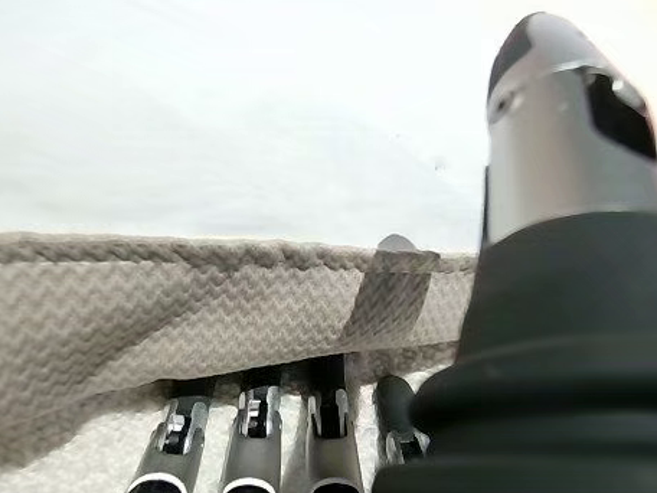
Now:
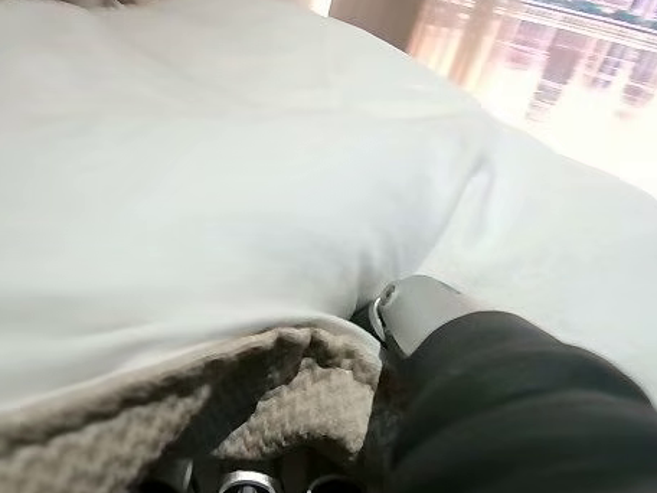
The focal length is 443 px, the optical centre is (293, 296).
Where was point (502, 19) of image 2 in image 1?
out of view
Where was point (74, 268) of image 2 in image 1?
out of view
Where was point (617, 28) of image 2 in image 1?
out of view
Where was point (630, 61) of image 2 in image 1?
out of view
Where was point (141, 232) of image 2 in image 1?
out of view
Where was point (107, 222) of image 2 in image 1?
out of view
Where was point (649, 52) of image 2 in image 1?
out of view
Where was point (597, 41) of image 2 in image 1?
out of view
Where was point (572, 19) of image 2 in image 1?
out of view
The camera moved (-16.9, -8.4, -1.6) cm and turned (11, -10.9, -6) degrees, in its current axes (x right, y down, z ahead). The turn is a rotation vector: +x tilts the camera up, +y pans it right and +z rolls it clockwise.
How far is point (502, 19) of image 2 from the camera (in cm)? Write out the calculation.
Match in image 1: out of view, so can't triangulate
Estimated depth ≈ 225.7 cm
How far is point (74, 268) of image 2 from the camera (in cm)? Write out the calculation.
Match in image 1: out of view, so can't triangulate
Estimated depth ≈ 9.4 cm
